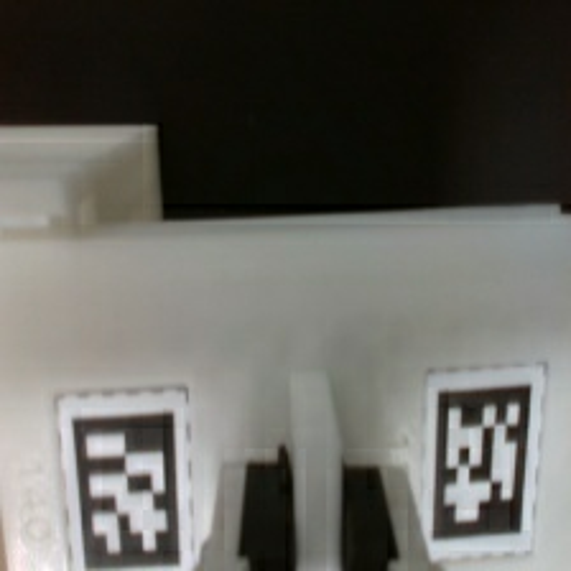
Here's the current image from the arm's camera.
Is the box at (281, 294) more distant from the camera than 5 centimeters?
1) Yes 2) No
1
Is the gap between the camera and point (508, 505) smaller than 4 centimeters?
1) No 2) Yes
1
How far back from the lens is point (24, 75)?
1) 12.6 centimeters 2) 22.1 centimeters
1
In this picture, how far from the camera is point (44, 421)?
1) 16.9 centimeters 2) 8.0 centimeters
2
